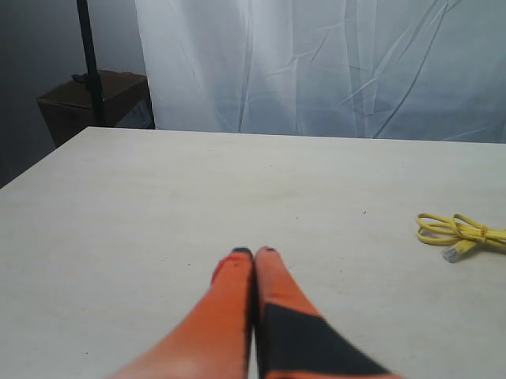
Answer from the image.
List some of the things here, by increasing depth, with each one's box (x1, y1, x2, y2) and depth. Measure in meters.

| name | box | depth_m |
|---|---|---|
| yellow ethernet cable | [417, 213, 506, 263] | 0.423 |
| white plastic sheet | [137, 0, 506, 142] | 0.728 |
| brown box | [37, 71, 154, 147] | 0.885 |

